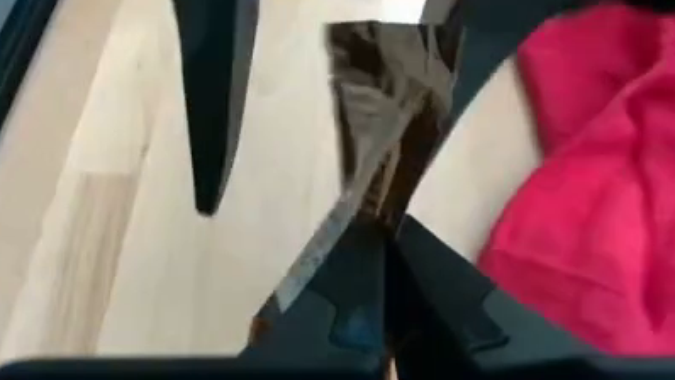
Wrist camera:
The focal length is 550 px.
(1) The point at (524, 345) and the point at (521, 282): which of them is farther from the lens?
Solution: point at (521, 282)
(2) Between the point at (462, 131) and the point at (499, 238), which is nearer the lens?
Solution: point at (499, 238)
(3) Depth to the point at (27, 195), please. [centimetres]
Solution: 30.5
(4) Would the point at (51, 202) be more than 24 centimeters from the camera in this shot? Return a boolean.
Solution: True
